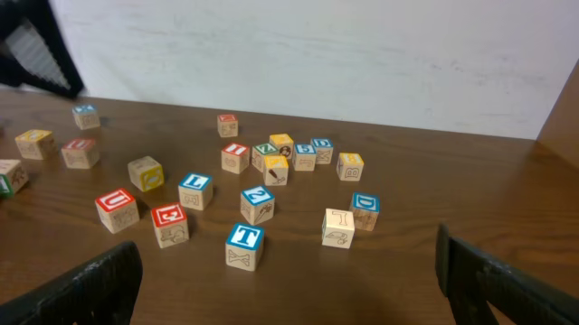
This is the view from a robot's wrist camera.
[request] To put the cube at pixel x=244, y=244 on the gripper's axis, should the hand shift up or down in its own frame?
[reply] To aim directly at the cube at pixel x=244, y=244, the end effector must shift, in its own frame, down.
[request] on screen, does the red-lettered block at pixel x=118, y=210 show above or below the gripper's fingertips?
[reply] The red-lettered block at pixel x=118, y=210 appears above the gripper's fingertips in the image.
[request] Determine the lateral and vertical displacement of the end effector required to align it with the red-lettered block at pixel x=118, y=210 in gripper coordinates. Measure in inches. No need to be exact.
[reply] Move the gripper 7 inches to the left and 4 inches down.
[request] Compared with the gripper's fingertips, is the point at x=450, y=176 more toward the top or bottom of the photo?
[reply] The point at x=450, y=176 is closer to the top edge than the gripper's fingertips.
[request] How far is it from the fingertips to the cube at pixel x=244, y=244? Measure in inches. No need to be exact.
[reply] 7 inches.
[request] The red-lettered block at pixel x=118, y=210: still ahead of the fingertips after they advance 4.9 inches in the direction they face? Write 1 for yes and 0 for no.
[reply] 1
